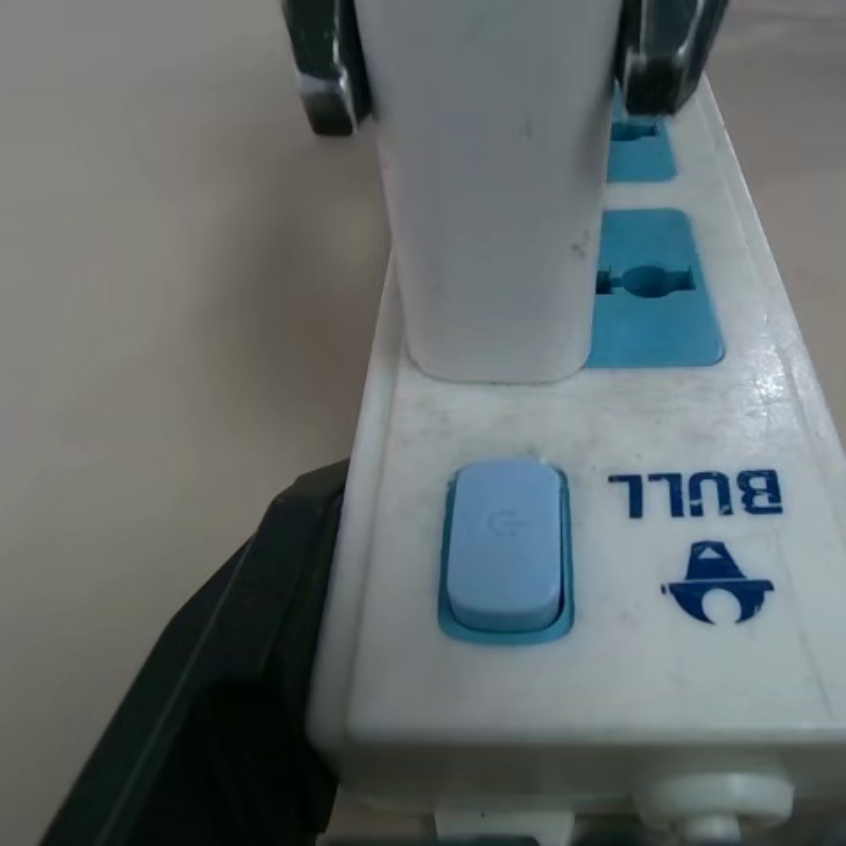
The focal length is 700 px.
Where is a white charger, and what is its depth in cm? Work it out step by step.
Location: (480, 212)
Opposite edges: (385, 192), (603, 192)
Size in pixels = 603 - 385 = 218 px
Actual size: about 2.2 cm
Depth = focal length * actual size / size in pixels = 700 * 2.2 / 218 = 7.1 cm
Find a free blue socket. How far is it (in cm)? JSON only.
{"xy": [658, 291], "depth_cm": 10.0}
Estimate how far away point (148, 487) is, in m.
0.107
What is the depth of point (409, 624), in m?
0.066
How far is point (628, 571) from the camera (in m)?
0.070
